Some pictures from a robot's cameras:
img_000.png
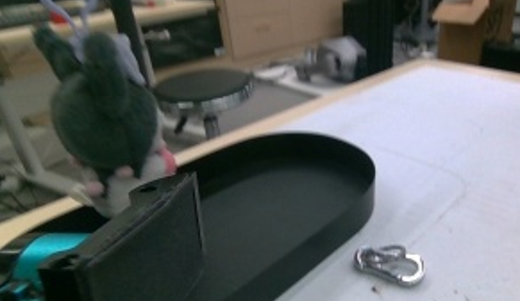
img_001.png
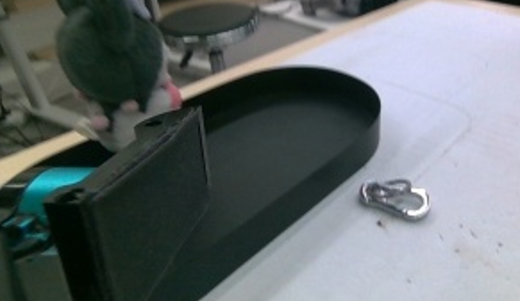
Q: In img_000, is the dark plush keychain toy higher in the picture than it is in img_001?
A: no
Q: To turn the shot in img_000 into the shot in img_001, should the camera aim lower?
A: yes
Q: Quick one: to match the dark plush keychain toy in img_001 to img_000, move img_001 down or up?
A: down
